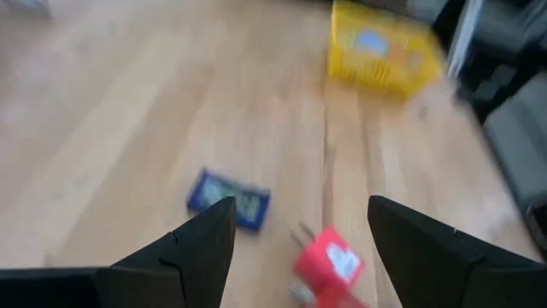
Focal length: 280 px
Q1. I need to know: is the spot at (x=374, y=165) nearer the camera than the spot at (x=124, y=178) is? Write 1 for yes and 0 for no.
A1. 0

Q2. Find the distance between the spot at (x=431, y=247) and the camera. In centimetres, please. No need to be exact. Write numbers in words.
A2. Seven centimetres.

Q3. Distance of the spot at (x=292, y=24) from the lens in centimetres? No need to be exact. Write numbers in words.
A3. Forty-eight centimetres.

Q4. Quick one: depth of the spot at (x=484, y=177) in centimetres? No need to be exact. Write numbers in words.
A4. Thirty-five centimetres.

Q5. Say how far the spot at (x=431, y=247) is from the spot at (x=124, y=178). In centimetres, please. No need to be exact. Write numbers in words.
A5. Twenty-three centimetres.

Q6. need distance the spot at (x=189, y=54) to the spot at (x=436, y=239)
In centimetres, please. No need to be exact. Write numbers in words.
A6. Thirty-six centimetres.

